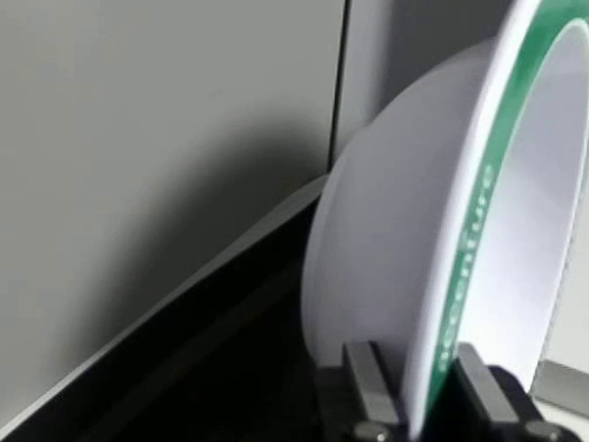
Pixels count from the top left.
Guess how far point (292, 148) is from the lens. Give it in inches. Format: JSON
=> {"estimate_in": 9.8}
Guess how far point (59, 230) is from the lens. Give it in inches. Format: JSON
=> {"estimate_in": 6.7}
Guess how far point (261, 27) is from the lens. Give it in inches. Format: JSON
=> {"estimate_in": 8.6}
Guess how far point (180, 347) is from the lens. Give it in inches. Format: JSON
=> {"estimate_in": 8.4}
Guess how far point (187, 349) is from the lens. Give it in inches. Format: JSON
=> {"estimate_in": 8.5}
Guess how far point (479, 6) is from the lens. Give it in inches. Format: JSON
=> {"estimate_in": 9.9}
